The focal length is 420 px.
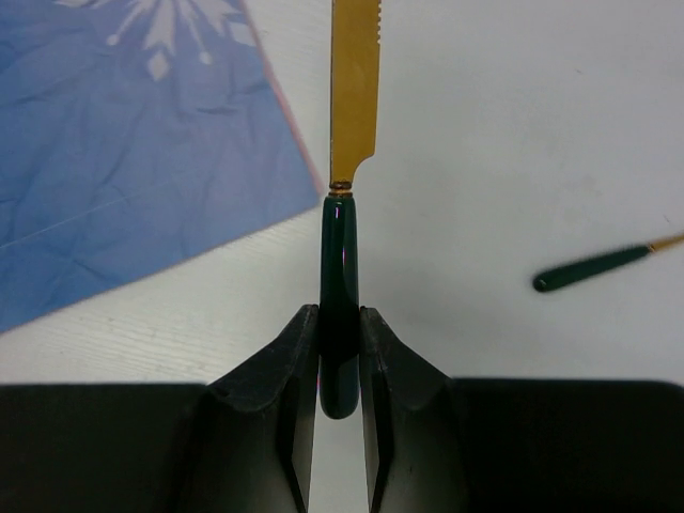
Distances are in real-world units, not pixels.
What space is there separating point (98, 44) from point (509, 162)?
10.54 inches

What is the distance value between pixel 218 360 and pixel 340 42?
0.675 feet

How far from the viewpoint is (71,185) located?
25.1cm

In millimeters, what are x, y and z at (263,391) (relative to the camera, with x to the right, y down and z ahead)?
(-13, 24, 74)

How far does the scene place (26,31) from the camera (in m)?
0.247

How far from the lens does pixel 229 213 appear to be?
0.261 meters

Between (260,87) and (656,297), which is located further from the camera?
(656,297)

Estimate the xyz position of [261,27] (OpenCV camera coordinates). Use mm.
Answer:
(-48, -142, 261)

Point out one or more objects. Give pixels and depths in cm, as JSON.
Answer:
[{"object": "white dinner table", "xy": [513, 128], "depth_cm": 27.9}, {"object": "knife", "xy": [353, 96], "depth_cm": 12.8}]

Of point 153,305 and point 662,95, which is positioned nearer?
point 153,305

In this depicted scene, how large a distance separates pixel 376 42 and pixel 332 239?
0.061 metres

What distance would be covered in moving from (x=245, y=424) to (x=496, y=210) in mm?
265

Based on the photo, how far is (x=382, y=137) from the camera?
0.886 ft

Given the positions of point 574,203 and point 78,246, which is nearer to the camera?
point 78,246

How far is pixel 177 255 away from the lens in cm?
25.9

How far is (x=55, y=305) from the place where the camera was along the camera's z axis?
0.252 m

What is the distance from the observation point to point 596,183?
0.936ft

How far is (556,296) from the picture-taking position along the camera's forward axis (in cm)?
28.4
